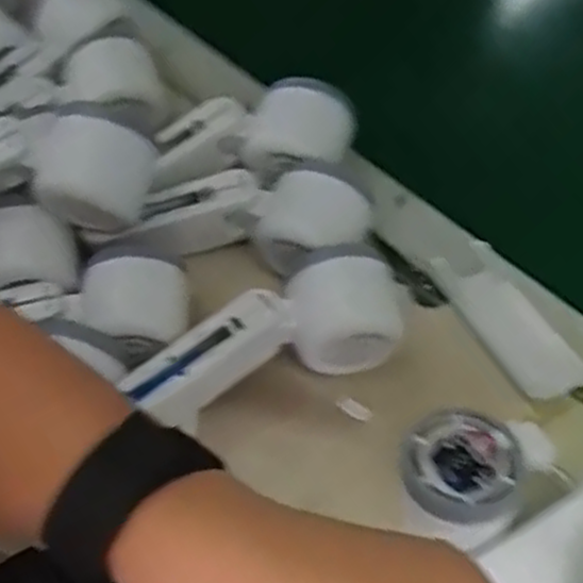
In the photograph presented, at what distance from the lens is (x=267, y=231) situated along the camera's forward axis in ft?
1.562

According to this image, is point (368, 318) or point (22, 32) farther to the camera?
point (22, 32)

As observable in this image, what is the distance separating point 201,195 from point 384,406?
0.157m

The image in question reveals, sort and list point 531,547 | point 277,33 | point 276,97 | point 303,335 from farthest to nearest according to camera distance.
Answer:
point 277,33, point 276,97, point 303,335, point 531,547

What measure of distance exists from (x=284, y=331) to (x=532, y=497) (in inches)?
5.82

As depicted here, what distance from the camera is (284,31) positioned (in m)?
0.987

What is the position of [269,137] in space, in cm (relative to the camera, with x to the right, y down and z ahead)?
(-1.3, -9.0, 49.8)

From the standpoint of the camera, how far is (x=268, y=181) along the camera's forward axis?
0.495 meters

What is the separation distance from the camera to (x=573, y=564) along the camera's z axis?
0.405 m

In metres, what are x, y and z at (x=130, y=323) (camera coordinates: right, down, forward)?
(-0.084, 0.017, 0.438)

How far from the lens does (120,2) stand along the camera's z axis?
540 millimetres

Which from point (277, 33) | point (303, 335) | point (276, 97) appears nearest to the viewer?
point (303, 335)

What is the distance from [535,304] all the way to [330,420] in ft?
0.448

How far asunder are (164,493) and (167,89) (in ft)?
1.221

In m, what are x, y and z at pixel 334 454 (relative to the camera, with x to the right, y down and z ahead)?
(0.023, 0.086, 0.444)

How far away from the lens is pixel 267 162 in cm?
49.6

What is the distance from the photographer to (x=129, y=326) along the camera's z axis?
0.438 meters

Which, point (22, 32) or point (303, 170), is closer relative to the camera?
point (303, 170)

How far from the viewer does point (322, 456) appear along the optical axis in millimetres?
442

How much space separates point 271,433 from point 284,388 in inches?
1.10

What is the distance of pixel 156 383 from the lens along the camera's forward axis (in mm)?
417

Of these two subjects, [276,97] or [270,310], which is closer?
[270,310]

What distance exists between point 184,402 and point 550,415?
0.197 meters
